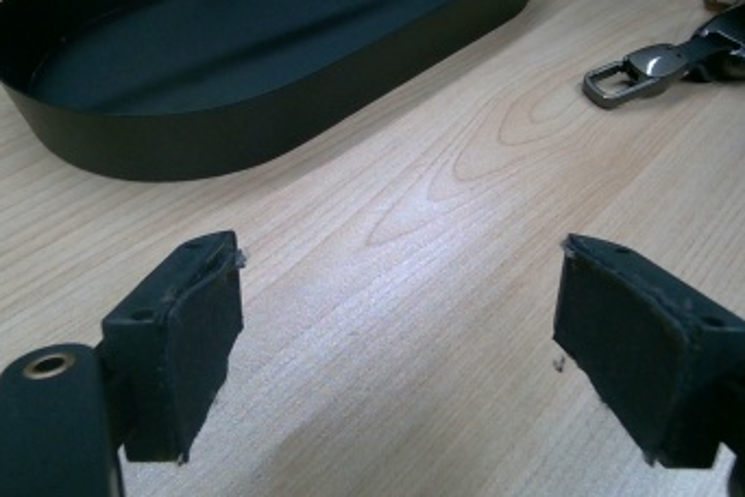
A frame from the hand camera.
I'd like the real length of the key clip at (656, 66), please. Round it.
Based on the photo, the length of the key clip at (656, 66) is estimated at 2 inches.
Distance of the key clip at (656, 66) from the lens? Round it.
From the lens, the key clip at (656, 66) is about 8 inches away.
